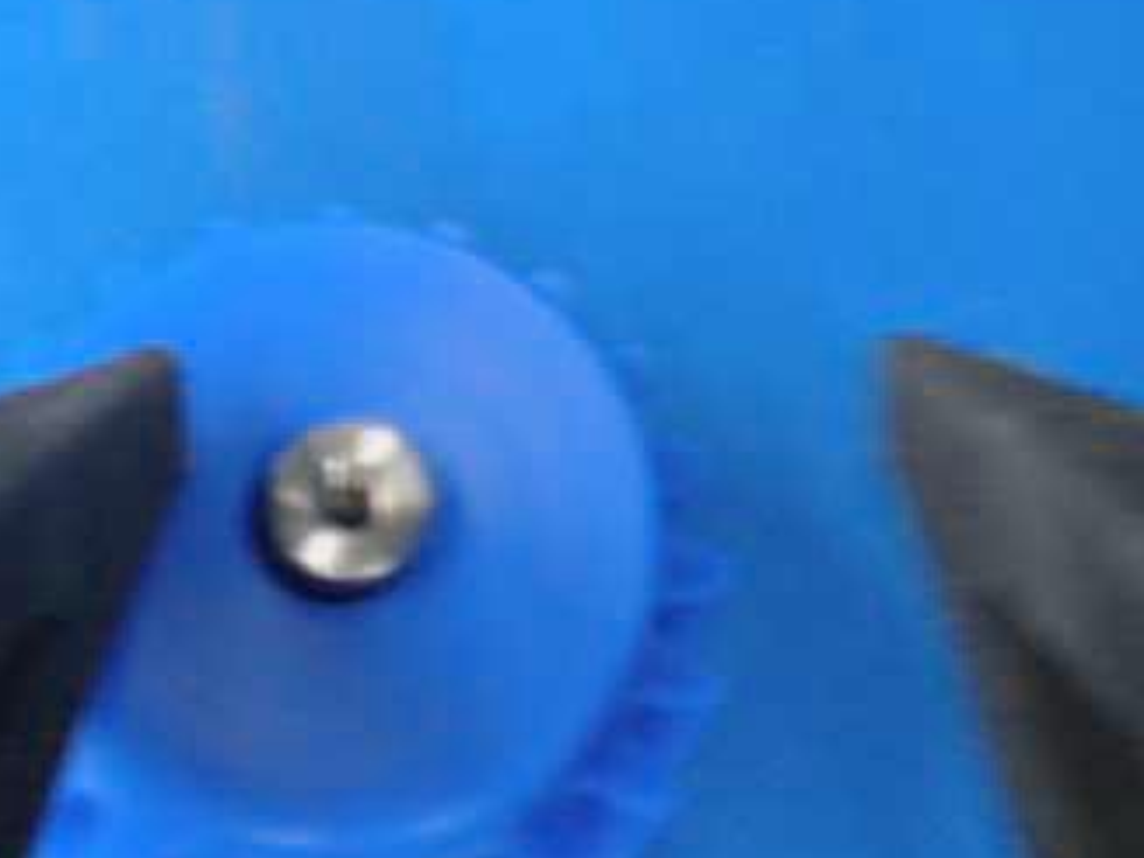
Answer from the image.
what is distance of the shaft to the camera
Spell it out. six inches
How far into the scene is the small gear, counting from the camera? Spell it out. six inches
